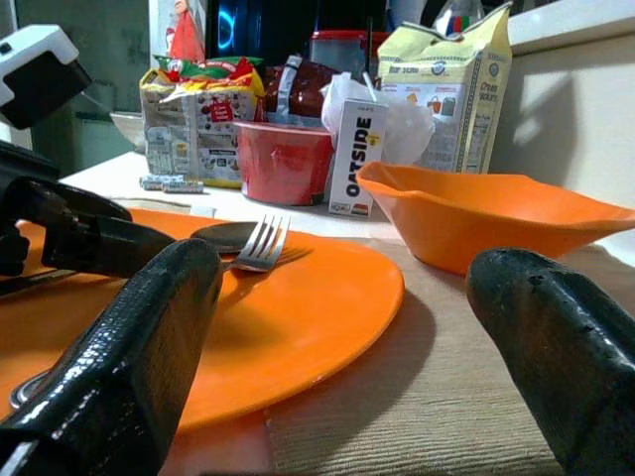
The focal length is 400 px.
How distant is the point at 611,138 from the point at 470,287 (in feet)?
1.283

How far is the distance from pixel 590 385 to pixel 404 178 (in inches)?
12.58

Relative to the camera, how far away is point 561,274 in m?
0.075

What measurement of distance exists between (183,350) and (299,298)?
0.430 ft

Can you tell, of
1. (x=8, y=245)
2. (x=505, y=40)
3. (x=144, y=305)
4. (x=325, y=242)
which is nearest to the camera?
(x=144, y=305)

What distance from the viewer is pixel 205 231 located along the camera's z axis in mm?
264

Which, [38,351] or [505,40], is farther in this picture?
[505,40]

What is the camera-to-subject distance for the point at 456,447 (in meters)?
0.124

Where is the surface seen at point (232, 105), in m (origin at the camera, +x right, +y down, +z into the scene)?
(-0.103, -0.153, 0.478)

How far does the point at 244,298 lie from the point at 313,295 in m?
0.036

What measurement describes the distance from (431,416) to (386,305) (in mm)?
56

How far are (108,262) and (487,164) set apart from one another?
45.3cm

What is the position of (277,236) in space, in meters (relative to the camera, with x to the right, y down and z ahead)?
(-0.028, 0.002, 0.268)

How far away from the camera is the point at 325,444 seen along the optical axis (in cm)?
12.0

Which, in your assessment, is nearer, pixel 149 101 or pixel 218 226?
pixel 218 226

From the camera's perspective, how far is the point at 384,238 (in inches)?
13.70

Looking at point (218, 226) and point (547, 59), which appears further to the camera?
point (547, 59)

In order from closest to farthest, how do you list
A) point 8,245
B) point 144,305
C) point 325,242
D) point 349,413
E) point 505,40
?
point 144,305, point 349,413, point 8,245, point 325,242, point 505,40

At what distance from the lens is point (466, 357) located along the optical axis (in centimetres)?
17.4

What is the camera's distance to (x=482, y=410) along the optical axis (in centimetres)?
14.2

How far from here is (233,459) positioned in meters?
0.112

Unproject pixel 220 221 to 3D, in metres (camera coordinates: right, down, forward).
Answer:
(-0.072, -0.009, 0.292)

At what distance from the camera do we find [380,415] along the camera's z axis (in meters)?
0.134
